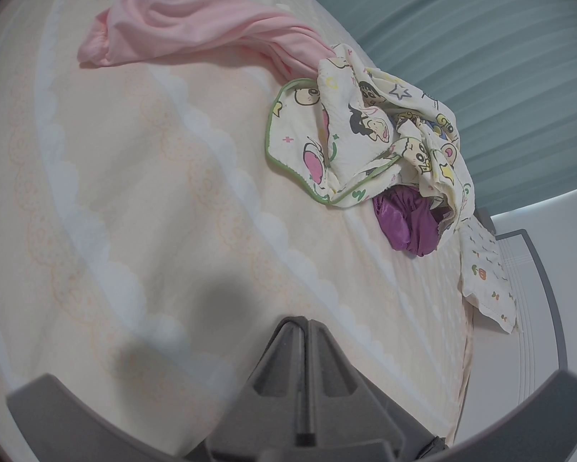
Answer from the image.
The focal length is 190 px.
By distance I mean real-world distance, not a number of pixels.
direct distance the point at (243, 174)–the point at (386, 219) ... 159 mm
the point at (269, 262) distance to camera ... 107 mm
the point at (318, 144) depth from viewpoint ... 153 mm
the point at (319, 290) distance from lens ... 123 mm
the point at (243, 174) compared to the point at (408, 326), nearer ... the point at (243, 174)
